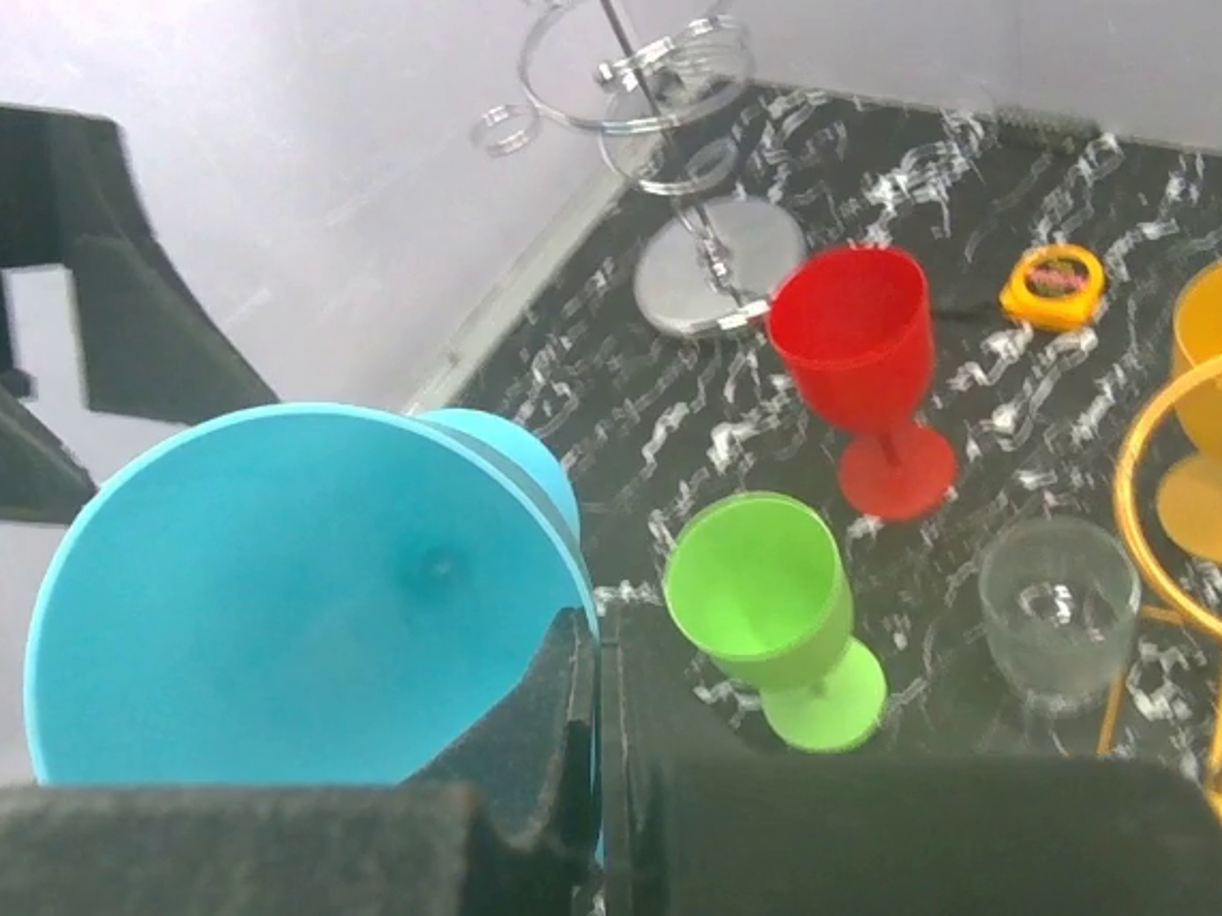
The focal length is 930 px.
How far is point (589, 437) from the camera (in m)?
0.730
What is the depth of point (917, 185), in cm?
73.0
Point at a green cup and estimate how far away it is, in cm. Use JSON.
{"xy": [754, 581], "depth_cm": 48.4}
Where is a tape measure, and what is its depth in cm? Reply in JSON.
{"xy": [1049, 292], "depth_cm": 61.8}
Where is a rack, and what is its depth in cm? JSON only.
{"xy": [722, 255], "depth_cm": 73.8}
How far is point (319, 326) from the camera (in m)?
0.810
